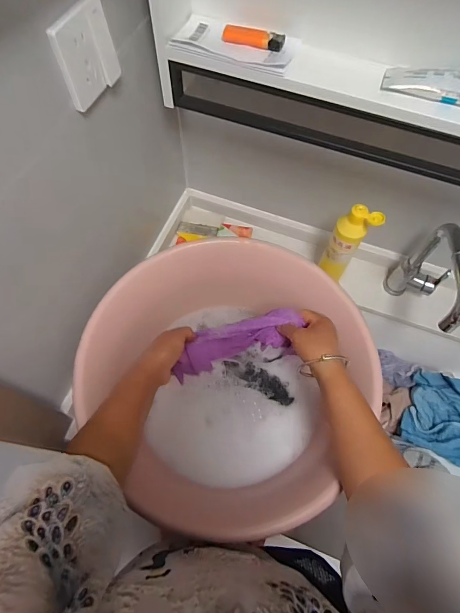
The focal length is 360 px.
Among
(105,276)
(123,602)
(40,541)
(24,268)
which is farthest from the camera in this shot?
(105,276)

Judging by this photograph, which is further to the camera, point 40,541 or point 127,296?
point 127,296

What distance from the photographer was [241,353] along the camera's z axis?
624mm

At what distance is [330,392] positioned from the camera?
1.482ft

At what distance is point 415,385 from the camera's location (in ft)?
2.49

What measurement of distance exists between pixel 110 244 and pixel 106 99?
0.692ft

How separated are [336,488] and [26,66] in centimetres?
55.6

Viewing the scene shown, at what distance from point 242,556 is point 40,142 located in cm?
49.8

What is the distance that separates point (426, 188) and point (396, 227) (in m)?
0.09

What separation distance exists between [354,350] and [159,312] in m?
0.32

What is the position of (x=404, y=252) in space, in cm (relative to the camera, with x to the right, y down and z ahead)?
(36.4, -11.2, 74.8)

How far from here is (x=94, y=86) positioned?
420 mm

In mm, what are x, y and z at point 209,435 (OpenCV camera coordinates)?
(-33, 207, 578)

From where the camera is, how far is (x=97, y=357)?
21.04 inches

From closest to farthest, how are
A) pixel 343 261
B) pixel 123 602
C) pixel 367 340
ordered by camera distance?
pixel 123 602 < pixel 367 340 < pixel 343 261

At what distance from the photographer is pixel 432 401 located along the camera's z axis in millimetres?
724

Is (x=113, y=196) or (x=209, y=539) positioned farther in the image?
(x=113, y=196)

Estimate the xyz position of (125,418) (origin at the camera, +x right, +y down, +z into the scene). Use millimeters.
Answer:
(-126, 134, 430)

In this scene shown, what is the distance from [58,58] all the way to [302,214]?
57.7cm

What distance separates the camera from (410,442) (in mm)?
701

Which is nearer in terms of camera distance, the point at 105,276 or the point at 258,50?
the point at 258,50

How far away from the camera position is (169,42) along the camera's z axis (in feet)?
1.54

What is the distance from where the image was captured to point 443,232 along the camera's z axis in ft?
1.93
